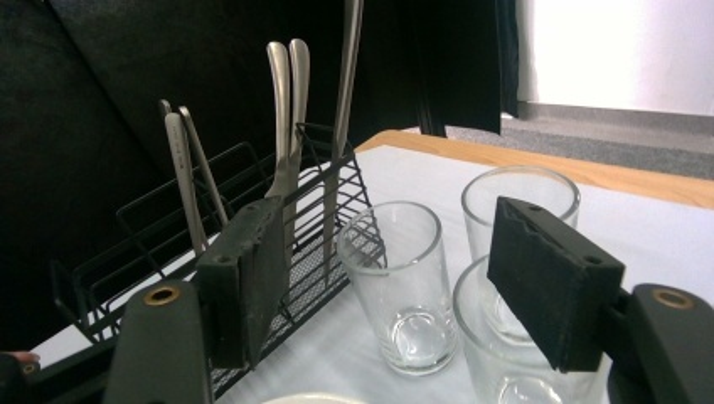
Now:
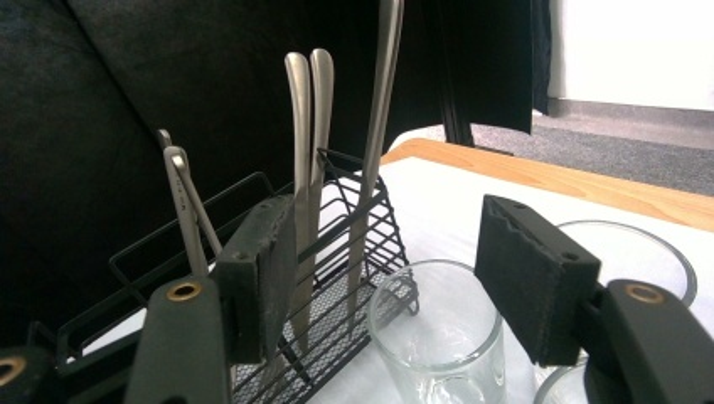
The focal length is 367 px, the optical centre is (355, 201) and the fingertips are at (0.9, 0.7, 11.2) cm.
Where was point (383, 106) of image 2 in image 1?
[348, 81]
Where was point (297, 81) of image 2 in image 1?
[277, 66]
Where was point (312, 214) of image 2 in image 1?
[292, 180]
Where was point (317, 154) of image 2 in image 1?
[296, 128]
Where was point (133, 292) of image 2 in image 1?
[137, 242]
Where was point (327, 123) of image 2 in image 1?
[304, 101]
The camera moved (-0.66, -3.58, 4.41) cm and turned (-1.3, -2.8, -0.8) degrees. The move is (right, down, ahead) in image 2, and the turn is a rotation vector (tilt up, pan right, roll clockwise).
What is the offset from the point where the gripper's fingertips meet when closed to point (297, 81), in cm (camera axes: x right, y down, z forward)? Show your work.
Same point in image 1: (277, 66)
Lens distortion: small
Corrected for the turn = (277, 66) rotated by (1.3, 2.8, 0.8) degrees = (297, 57)
Shift in y = 57 - 81 = -24 px
Pixels from centre = 57 - 201 = -144 px
Depth = (focal length × move down - pixels from centre × move ahead) / shift = (367 × (-3.58) - (-144) × 4.41) / (-24) = (-1313.86 - (-635.04)) / (-24) = -678.82 / (-24) = 28.3 cm
Right of the camera = (x - centre x) × depth / focal length = (297 - 355) × 28.3 / 367 = -4.5 cm
Down from the camera = (y - centre y) × depth / focal length = (81 - 201) × 28.3 / 367 = -9.3 cm
Offset = (right, down, depth) - fingertips = (-4.5, -9.3, 28.3) - (0.9, 0.7, 11.2) = (-5.4, -10.0, 17.1) cm
Between the fingers? no
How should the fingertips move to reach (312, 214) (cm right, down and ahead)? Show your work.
Same point in image 1: (292, 180)
Lens distortion: small
Corrected for the turn = (292, 180) rotated by (1.3, 2.8, 0.8) degrees = (311, 171)
Shift in y = 171 - 214 = -43 px
Pixels from centre = 171 - 201 = -30 px
Depth = (focal length × move down - pixels from centre × move ahead) / shift = (367 × (-3.58) - (-30) × 4.41) / (-43) = (-1313.86 - (-132.3)) / (-43) = -1181.56 / (-43) = 27.5 cm
Right of the camera = (x - centre x) × depth / focal length = (312 - 355) × 27.5 / 367 = -3.2 cm
Down from the camera = (y - centre y) × depth / focal length = (214 - 201) × 27.5 / 367 = 1.0 cm
Offset = (right, down, depth) - fingertips = (-3.2, 1.0, 27.5) - (0.9, 0.7, 11.2) = (-4.1, 0.3, 16.3) cm
Between the fingers? no
